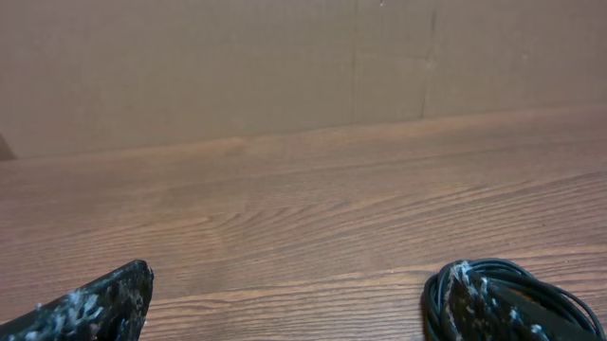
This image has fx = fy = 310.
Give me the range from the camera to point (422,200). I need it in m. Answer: 0.399 metres
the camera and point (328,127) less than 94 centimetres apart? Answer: yes
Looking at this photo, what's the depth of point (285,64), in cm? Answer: 56.4 centimetres
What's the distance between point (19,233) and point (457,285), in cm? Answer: 51.7 centimetres
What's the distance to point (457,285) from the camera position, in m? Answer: 0.091 metres
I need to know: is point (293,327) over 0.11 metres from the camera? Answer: yes
